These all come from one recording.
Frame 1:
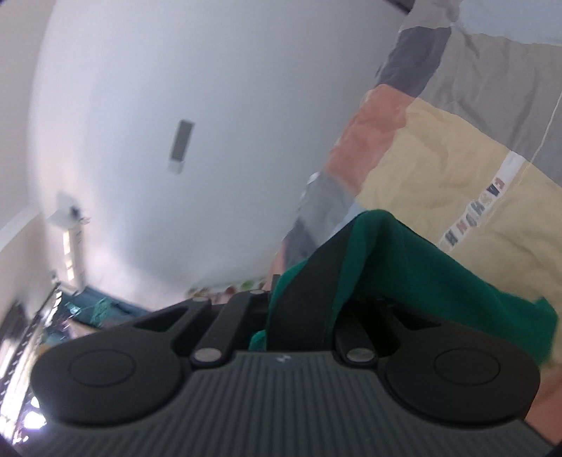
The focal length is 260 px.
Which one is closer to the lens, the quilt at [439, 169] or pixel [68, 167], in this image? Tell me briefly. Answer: Pretty sure it's the quilt at [439, 169].
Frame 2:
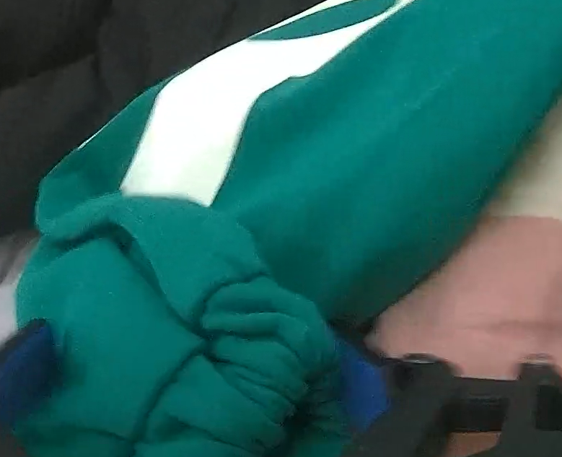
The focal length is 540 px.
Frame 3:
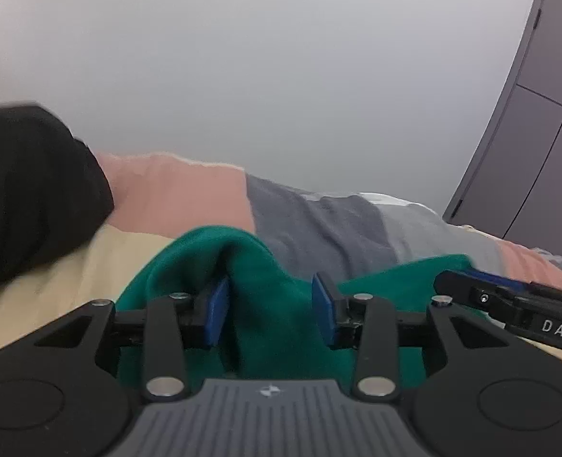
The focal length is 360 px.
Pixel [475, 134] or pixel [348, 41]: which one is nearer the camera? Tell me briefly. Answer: It looks like pixel [348, 41] is nearer.
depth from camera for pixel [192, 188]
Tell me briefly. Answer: Maybe 0.3 m.
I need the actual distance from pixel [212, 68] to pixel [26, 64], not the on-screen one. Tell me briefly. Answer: Straight line: 0.7 m.
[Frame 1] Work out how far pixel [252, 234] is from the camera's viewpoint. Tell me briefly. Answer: About 1.9 m from the camera.
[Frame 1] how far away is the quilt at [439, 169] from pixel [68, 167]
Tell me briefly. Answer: approx 2.2 m
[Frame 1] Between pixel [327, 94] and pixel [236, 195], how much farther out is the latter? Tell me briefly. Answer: About 0.3 m.
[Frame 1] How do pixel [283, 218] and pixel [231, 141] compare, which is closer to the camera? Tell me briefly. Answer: Going with pixel [231, 141].
